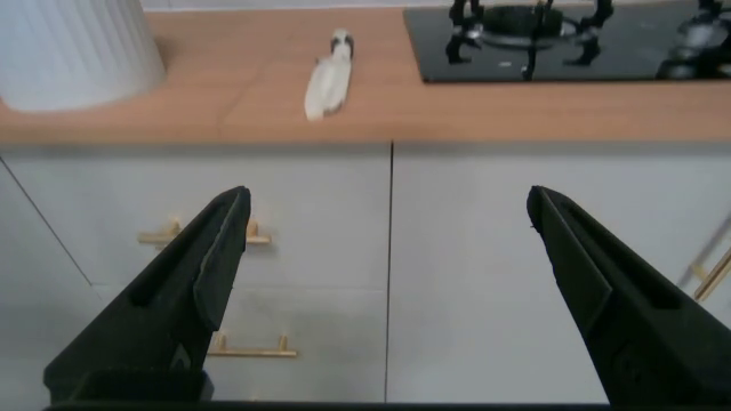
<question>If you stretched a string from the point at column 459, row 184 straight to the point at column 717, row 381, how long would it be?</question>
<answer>approx 347mm</answer>
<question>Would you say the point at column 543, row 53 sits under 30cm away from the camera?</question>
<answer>No</answer>
